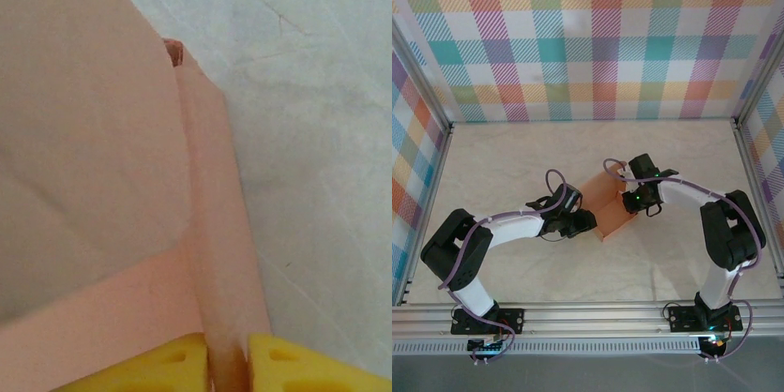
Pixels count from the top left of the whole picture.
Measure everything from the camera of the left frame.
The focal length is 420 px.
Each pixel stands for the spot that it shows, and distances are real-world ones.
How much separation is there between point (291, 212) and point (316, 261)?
0.63 inches

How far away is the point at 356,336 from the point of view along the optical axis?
0.118 metres

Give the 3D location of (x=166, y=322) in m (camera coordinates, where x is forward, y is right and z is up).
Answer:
(0.132, -0.009, -0.040)

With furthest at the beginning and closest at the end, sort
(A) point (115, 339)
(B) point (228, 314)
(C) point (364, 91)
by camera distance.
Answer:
1. (A) point (115, 339)
2. (C) point (364, 91)
3. (B) point (228, 314)

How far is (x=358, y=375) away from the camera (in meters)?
0.068

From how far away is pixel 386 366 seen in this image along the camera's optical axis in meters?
0.118

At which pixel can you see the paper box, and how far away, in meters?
(216, 249), 0.093 meters

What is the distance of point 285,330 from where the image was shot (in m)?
0.122

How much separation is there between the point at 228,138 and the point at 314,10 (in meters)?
0.042

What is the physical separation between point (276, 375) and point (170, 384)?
0.057 feet

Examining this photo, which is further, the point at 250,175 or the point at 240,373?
the point at 250,175

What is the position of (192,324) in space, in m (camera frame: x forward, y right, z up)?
(0.129, -0.001, -0.039)

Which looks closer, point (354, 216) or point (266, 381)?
point (266, 381)

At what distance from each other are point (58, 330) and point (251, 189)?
0.263 feet

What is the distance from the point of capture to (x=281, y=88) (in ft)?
0.381

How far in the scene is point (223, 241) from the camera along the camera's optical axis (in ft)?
0.324

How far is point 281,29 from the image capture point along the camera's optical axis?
11.5 centimetres

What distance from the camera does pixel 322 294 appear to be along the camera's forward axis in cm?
11.9
